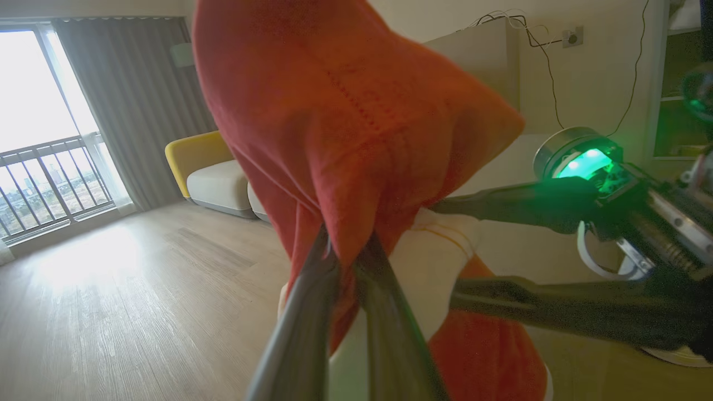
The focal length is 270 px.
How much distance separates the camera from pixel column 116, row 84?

2.895 metres

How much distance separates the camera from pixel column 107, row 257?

1.912 metres

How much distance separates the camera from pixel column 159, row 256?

1.716 metres

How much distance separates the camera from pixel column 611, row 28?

1.092 metres

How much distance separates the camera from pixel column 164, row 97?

3.246 metres

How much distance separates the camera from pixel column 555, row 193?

0.134 metres

